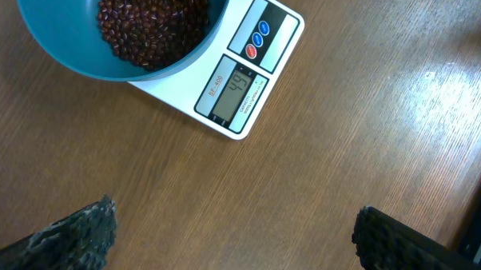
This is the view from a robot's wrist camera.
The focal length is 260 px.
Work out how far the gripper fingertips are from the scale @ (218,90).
Estimated at 19.2 centimeters.

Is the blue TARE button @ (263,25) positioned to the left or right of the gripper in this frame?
Confirmed: right.

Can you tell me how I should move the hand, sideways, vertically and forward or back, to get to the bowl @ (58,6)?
To get to the bowl @ (58,6): 16.0 centimeters to the left, 6.8 centimeters up and 17.9 centimeters forward.

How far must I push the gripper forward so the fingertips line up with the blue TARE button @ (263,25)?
Close to 22.5 centimeters.

